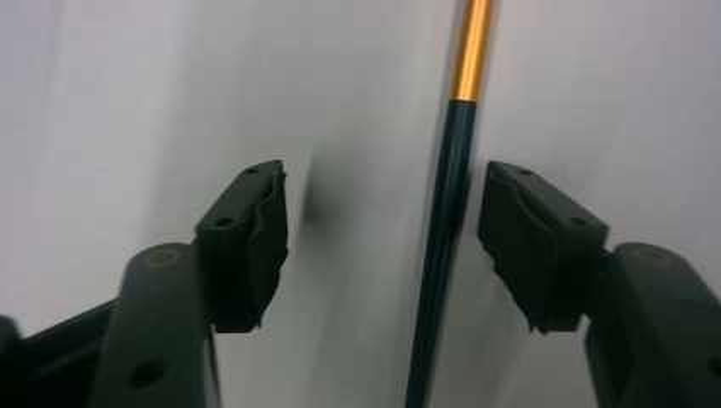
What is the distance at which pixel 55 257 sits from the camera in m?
0.127

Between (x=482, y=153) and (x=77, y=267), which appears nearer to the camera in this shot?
(x=482, y=153)

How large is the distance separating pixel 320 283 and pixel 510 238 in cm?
5.9

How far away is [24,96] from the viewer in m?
0.119

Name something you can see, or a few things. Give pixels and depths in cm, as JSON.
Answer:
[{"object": "handle", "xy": [449, 170], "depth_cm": 10.2}]

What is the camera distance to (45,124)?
0.119m

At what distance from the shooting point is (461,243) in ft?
0.354

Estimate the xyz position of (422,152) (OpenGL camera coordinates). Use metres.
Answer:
(0.018, 0.015, -0.105)

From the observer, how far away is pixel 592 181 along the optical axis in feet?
0.328

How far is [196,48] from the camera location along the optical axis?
0.108 m

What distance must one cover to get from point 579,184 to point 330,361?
9.2 centimetres

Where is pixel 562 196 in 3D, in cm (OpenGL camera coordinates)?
(4.2, 0.2, -7.7)

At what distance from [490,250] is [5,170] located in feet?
0.517

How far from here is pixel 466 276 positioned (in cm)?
10.9

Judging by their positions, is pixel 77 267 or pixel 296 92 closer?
pixel 296 92

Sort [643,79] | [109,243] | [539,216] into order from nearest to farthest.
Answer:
[539,216] < [643,79] < [109,243]

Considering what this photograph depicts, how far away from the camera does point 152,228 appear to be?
12.0 centimetres

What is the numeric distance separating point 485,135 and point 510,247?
0.034 meters
